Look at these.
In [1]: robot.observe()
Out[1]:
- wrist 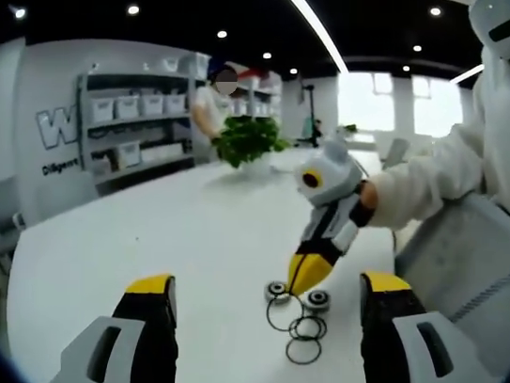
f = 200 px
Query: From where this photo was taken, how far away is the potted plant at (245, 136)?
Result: 33.7 in
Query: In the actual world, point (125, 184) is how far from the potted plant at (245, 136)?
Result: 88.5 in
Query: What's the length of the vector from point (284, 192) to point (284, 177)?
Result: 8.4 in
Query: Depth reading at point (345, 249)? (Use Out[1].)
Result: 7.6 in
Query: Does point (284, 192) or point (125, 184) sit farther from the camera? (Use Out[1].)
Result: point (125, 184)
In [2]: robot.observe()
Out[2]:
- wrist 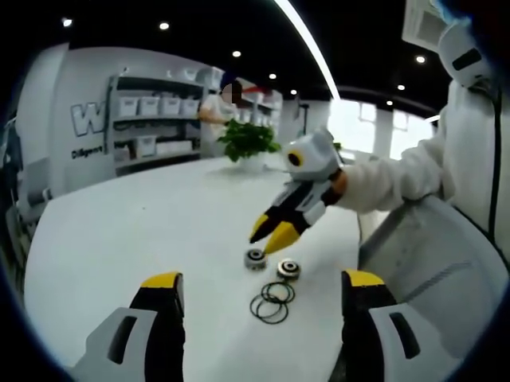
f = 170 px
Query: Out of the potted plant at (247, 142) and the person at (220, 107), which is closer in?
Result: the potted plant
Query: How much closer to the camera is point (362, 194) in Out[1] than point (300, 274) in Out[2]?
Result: 1.6 in
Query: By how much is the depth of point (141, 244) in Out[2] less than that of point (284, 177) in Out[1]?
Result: 26.4 in
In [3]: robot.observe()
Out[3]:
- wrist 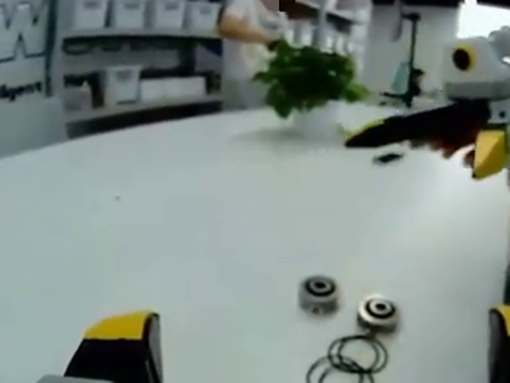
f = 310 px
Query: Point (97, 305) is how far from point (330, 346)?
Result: 9.4 in
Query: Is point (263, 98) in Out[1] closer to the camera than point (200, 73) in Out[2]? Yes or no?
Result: no
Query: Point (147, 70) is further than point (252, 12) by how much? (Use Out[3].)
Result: 45.2 in
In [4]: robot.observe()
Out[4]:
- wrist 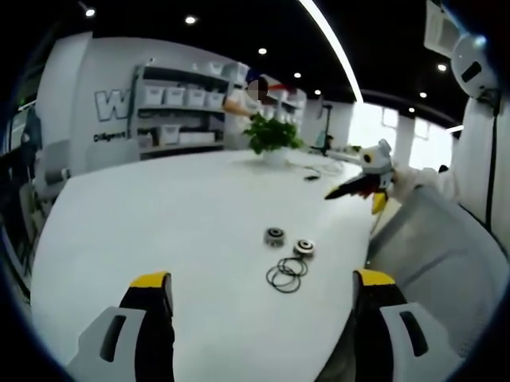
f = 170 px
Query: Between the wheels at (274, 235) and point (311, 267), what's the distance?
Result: 3.7 in
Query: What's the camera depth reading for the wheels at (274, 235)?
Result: 12.6 in
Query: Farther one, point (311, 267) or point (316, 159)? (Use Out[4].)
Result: point (316, 159)
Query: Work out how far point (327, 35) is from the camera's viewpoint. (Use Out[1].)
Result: 92.6 in
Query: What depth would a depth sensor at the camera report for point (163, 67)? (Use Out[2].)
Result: 75.5 in
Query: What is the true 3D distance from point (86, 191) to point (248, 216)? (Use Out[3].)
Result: 13.6 in
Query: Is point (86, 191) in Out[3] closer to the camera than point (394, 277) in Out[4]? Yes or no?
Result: no
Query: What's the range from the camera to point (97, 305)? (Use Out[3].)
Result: 11.3 in
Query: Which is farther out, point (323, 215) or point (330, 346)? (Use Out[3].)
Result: point (323, 215)
